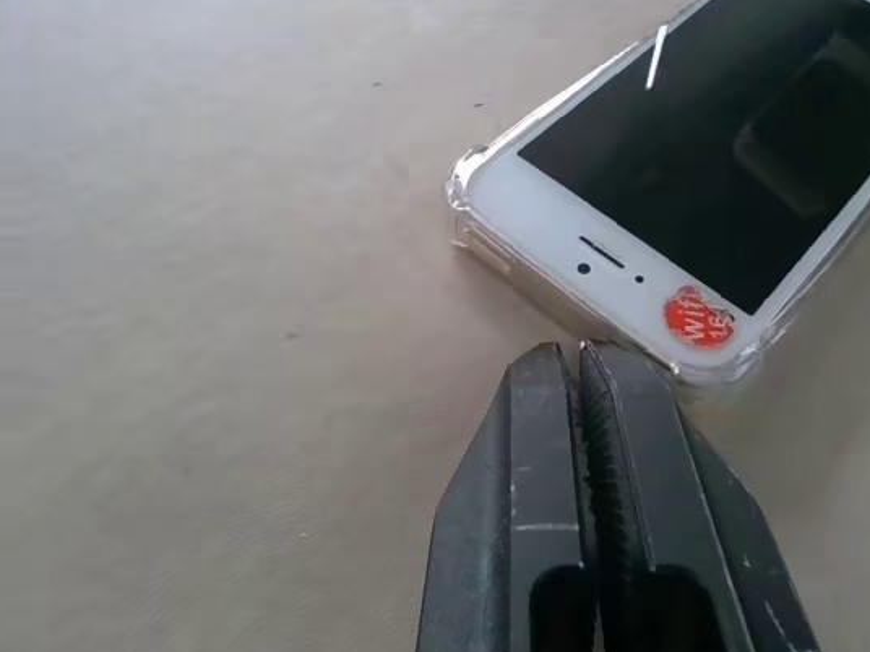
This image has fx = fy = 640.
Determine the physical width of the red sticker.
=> 1.0 cm.
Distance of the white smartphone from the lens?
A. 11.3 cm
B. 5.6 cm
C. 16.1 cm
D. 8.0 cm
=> A.
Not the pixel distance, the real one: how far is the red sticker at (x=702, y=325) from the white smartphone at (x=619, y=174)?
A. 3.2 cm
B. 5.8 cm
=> A.
